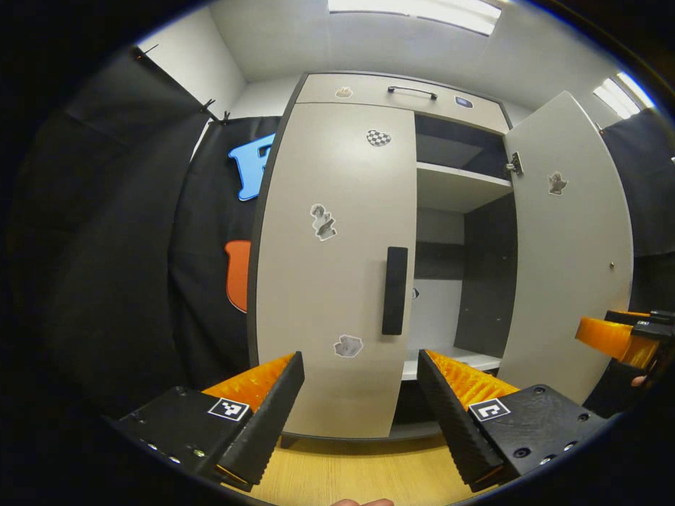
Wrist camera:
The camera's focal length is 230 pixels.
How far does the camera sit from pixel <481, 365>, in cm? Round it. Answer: ~36 centimetres
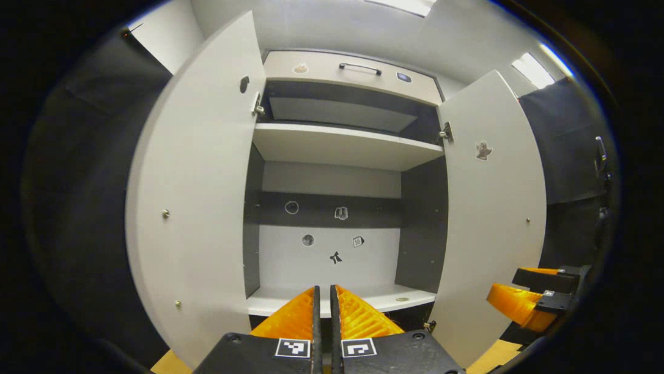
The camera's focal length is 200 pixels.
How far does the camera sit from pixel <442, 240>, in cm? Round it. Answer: ~43 centimetres
